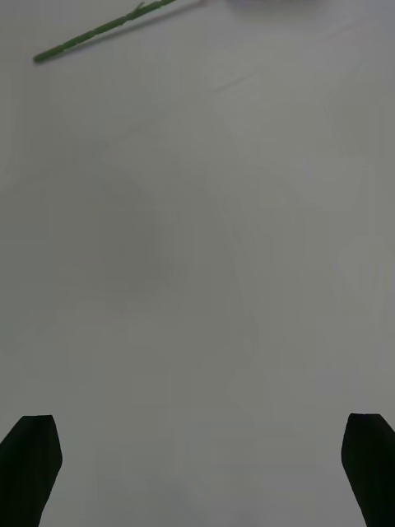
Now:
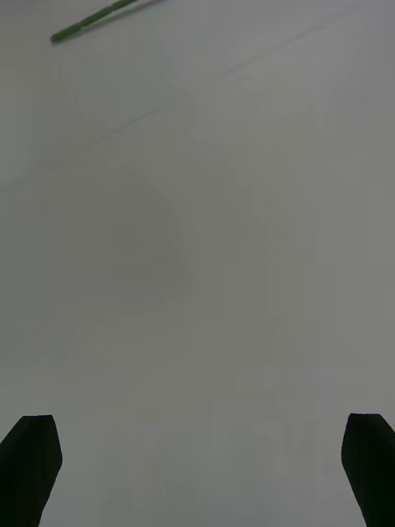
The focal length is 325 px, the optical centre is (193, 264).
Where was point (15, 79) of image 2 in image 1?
out of view
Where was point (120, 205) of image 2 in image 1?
[100, 223]
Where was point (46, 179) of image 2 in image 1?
[28, 196]
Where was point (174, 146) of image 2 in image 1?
[151, 168]
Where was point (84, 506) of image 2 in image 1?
[62, 513]
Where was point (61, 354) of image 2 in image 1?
[41, 366]
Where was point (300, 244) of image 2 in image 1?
[269, 264]
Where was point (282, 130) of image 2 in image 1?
[253, 155]
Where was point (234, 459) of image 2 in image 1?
[205, 466]
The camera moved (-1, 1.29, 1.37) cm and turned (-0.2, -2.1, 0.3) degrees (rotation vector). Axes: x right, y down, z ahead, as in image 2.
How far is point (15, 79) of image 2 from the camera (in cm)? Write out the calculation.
Match in image 1: out of view, so can't triangulate
Depth by eye ~ 30.2 cm
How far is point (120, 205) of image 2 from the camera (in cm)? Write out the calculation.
Match in image 1: (100, 223)
Lens distortion: small
Without the rotation = (100, 223) rotated by (0.2, 2.1, -0.3) degrees = (113, 223)
Disparity in y = 223 - 205 = 18 px
Pixels from centre = 223 - 264 = -41 px
Depth = (focal length * move down - pixels from centre * move ahead) / disparity = (325 * 1.29 - (-41) * 1.37) / 18 = (419.25 - (-56.17)) / 18 = 475.42 / 18 = 26.4 cm
